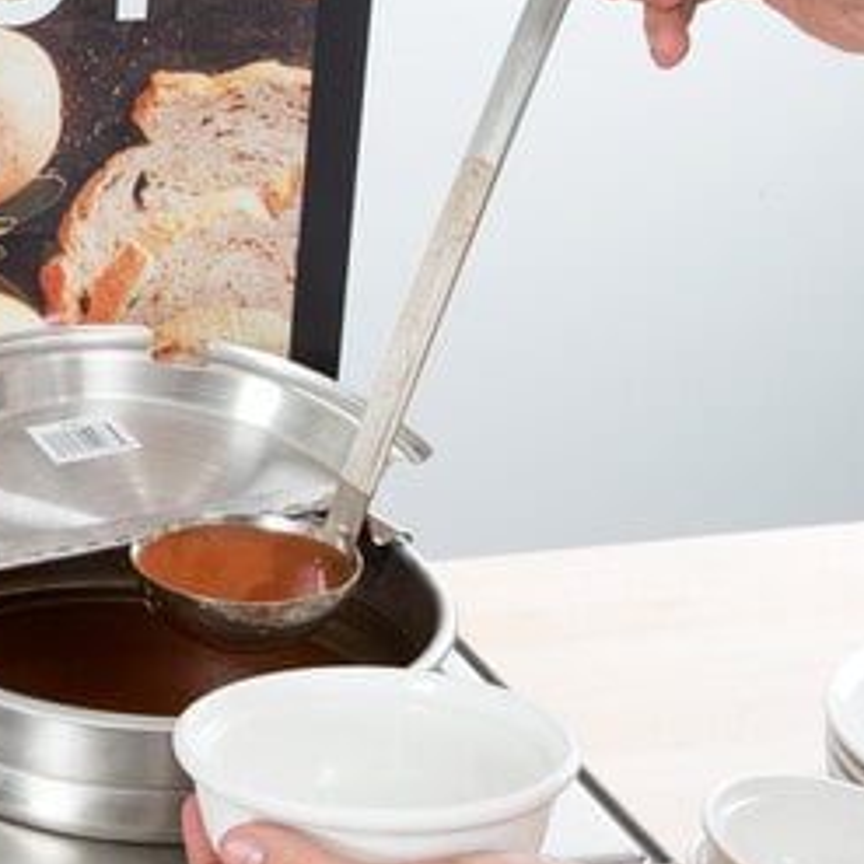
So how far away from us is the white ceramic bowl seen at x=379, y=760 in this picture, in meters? Approx. 1.495 meters.
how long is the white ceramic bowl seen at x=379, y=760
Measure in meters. Approx. 0.135 meters.
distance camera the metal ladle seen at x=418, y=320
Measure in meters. Approx. 1.585 meters.
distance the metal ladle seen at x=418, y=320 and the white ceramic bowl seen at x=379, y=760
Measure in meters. Approx. 0.179 meters.
